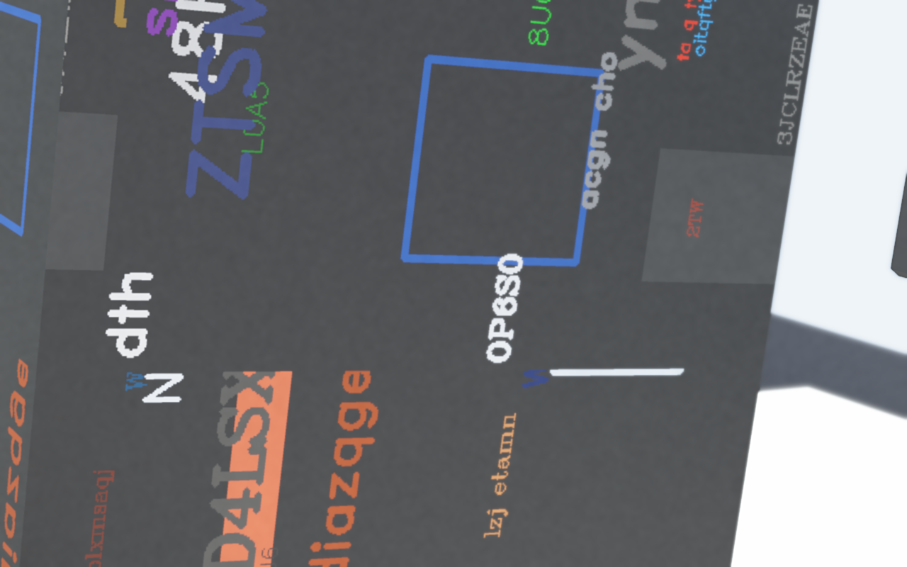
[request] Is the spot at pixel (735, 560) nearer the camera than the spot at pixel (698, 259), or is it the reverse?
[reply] The spot at pixel (698, 259).
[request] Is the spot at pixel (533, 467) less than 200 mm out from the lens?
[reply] No.
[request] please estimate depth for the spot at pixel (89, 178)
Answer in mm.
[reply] 351 mm.
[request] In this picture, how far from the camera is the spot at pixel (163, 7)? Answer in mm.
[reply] 350 mm.
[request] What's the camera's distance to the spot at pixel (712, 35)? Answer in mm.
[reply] 409 mm.
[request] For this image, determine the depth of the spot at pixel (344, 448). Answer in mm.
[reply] 388 mm.
